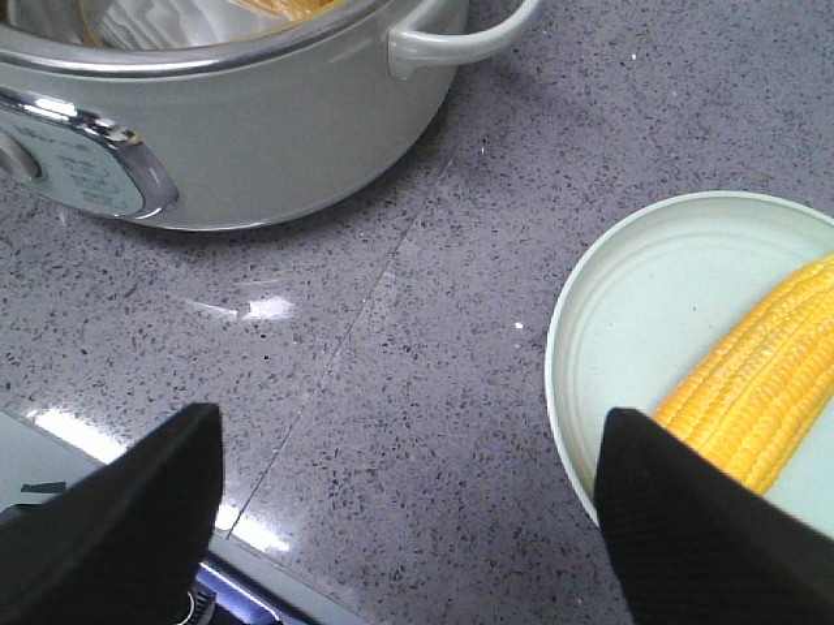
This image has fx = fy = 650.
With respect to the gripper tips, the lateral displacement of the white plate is 5.1 inches to the right.
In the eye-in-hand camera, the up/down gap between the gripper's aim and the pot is 1.8 inches up.
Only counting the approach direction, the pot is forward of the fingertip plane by 5.1 inches.
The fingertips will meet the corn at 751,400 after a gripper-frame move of 5.5 inches to the right, 2.7 inches down and 5.2 inches forward.
